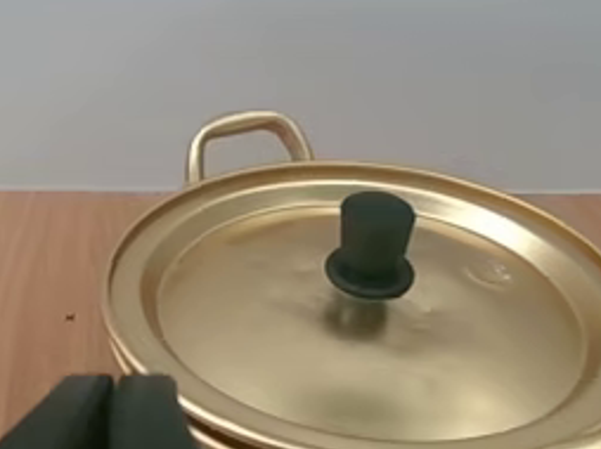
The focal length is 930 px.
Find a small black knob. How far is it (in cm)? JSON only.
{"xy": [367, 268], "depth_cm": 28.5}
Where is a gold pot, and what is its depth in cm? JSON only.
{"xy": [408, 362], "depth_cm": 26.0}
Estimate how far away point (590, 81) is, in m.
0.483
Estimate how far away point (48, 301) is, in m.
0.414
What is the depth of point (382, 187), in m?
0.360
